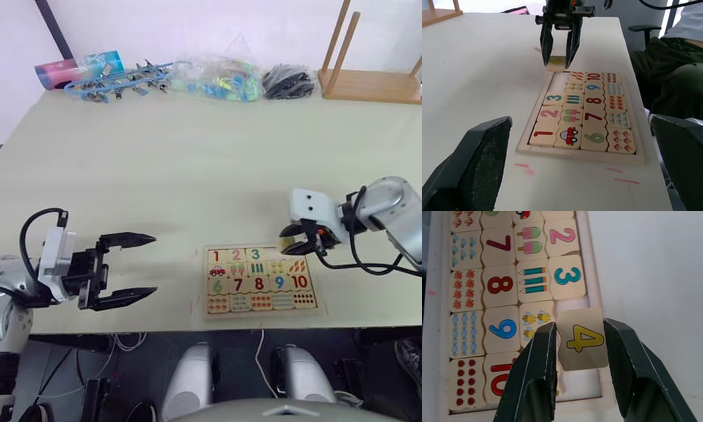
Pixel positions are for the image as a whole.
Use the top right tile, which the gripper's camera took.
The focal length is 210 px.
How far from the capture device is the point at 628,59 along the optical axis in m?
0.426

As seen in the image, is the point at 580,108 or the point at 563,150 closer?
the point at 563,150

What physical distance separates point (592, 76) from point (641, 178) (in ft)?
0.633

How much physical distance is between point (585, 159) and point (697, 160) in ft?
0.475

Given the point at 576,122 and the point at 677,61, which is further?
the point at 677,61

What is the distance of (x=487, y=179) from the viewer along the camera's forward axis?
0.071 m

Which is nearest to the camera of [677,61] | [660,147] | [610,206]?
[660,147]

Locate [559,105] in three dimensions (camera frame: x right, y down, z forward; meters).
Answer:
(-0.004, 0.000, 0.278)

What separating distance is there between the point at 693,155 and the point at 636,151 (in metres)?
0.150

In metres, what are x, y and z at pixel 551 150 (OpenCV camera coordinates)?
(-0.011, 0.046, 0.215)

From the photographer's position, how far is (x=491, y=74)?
36.1 cm

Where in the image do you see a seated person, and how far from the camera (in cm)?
(693, 42), 95.8 cm

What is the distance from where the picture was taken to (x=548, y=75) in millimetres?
358

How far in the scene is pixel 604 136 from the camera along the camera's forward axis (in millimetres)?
230

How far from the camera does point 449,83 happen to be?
334mm

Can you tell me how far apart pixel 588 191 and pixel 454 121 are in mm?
181

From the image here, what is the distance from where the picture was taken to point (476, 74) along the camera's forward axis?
365 millimetres

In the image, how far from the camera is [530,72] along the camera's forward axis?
1.211ft
